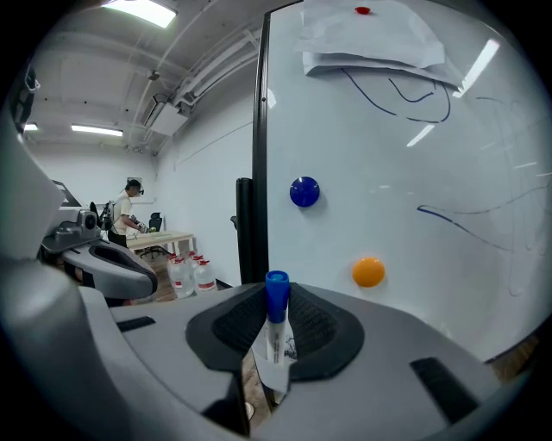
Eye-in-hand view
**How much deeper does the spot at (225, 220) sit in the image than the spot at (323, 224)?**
Approximately 56.3 in

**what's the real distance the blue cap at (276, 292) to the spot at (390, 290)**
Approximately 4.4 in

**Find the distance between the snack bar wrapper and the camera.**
Not in frame

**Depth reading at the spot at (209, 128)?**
Approximately 66.8 in

